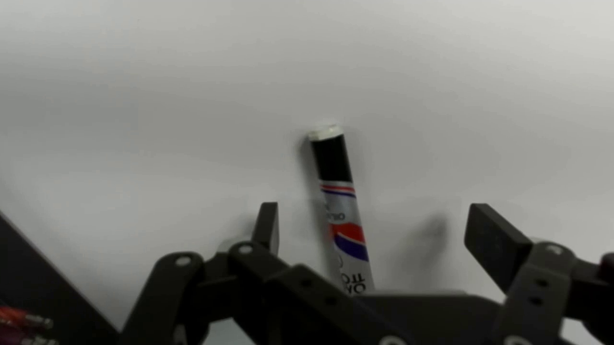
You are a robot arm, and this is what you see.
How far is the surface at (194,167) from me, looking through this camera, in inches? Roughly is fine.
Around 7 inches.
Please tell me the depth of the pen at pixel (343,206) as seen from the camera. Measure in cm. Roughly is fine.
I'd estimate 16 centimetres.
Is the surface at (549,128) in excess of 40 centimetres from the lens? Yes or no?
No.
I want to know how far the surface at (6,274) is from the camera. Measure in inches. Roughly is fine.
Roughly 6 inches from the viewpoint.
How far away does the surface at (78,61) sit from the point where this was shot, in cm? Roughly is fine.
16 centimetres from the camera.
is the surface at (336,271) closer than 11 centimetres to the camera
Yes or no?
No.
